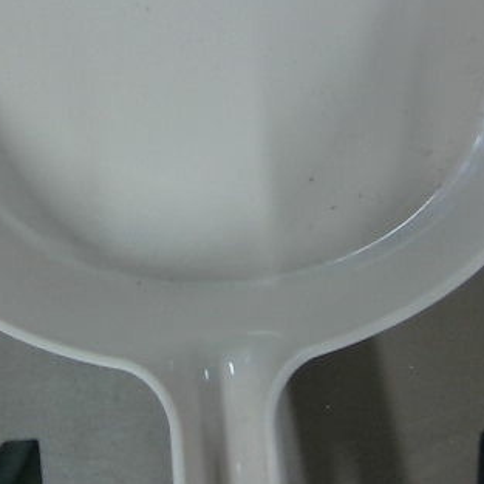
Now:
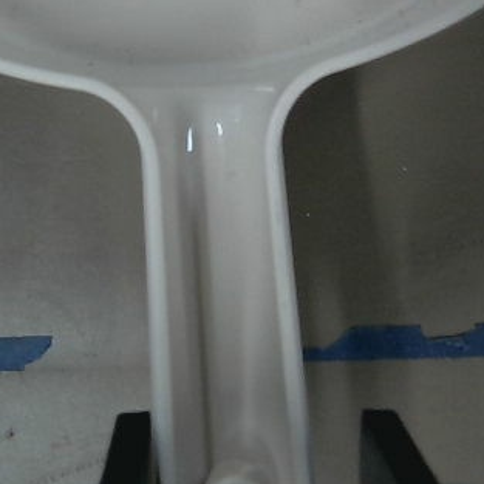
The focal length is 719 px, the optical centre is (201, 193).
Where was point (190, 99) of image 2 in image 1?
[211, 357]
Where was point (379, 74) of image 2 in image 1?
hidden
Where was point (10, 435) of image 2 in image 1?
out of view
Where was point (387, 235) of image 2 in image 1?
[398, 426]
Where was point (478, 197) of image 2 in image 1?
[478, 392]
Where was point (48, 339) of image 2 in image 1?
out of view
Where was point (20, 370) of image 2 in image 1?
out of view
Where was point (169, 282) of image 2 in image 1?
out of view
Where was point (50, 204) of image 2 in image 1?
[111, 397]
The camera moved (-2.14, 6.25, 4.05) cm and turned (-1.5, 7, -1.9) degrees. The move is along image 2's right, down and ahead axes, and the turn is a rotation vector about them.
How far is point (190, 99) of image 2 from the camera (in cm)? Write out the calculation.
Match in image 1: (211, 357)
Lens distortion: small
Without the rotation = (211, 357) rotated by (1.5, -7, 1.9) degrees = (118, 337)
Parallax in y = 337 - 99 = 238 px
Pixels from centre = 337 - 193 = 144 px
Depth = (focal length × move down - pixels from centre × move ahead) / parallax = (719 × 6.25 - 144 × 4.05) / 238 = (4493.75 - 583.2) / 238 = 3910.55 / 238 = 16.4 cm
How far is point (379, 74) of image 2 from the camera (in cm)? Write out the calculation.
Match in image 1: hidden, so can't triangulate
Depth by eye ≈ 21.5 cm
